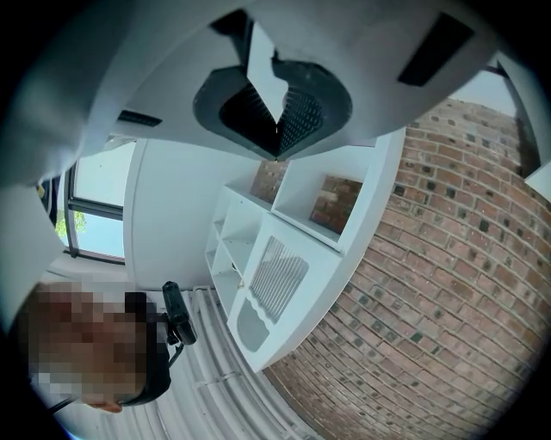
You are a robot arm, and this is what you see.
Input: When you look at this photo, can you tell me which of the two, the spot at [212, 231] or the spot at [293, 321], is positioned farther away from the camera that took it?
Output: It would be the spot at [212, 231].
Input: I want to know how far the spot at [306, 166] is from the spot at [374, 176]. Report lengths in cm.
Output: It's about 28.5 centimetres.
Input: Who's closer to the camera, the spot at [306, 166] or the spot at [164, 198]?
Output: It's the spot at [306, 166].
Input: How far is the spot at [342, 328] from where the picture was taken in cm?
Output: It's 46.4 centimetres away.
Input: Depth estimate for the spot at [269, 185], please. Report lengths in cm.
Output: Approximately 108.5 centimetres.
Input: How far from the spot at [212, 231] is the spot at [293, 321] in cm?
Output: It comes to 97.8 centimetres.
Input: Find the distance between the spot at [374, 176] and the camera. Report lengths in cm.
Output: Estimated at 23.8 centimetres.
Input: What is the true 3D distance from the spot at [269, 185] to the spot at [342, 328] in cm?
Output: About 109.0 centimetres apart.
